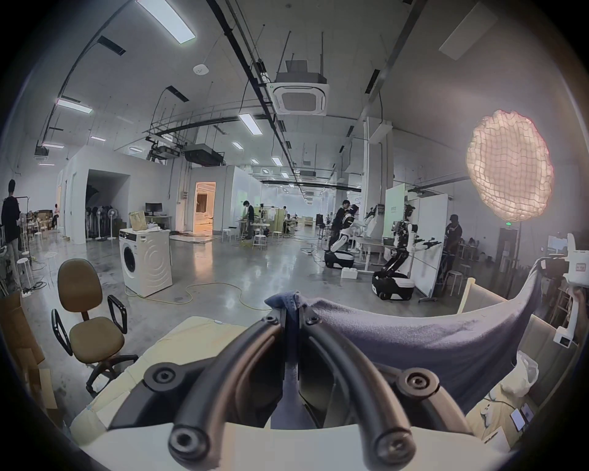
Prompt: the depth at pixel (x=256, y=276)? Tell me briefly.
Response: Roughly 3.07 m from the viewpoint.

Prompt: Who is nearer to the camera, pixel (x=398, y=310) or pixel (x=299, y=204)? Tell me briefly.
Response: Going with pixel (x=398, y=310).

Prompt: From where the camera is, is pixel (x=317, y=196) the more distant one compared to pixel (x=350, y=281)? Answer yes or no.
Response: yes

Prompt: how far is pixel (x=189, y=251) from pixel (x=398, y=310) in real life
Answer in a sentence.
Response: I'd say 4.84 m.

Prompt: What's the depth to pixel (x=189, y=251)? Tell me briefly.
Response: Roughly 4.14 m.

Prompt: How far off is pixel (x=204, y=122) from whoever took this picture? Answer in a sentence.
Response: Pixel (x=204, y=122) sits about 3.89 m away.

